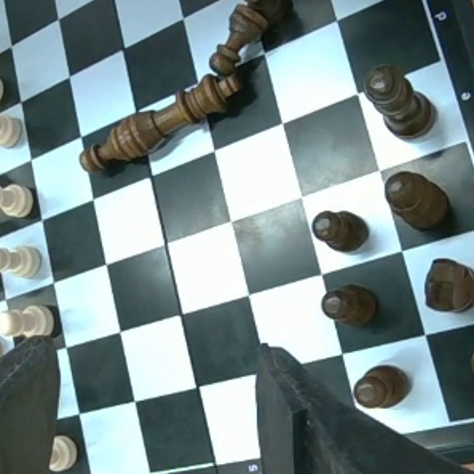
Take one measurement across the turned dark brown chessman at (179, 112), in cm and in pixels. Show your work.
Actual span ≈ 7.9 cm
Endpoints: (81, 165), (238, 82)
Span in the image = √((238 − 81)² + (165 − 82)²) = 178 px
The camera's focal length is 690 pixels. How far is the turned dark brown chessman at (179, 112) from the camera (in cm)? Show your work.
Distance from the camera = focal length × actual span / span in the image = 690 × 7.9 / 178 = 30.6 cm
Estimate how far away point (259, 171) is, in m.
0.281
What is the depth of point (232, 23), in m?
0.276
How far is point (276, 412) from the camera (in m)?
0.110
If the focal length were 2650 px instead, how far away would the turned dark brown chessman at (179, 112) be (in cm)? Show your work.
Distance from the camera = focal length × actual span / span in the image = 2650 × 7.9 / 178 = 117.6 cm
